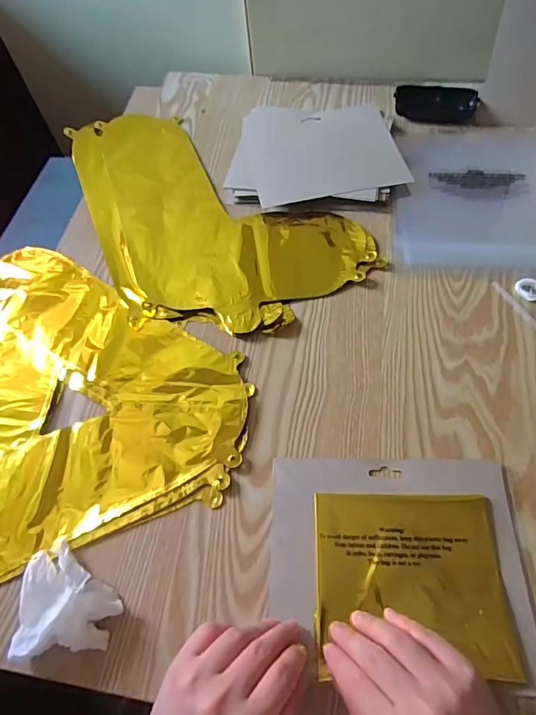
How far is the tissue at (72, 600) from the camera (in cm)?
34.9
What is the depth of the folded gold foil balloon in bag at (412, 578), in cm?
35.4
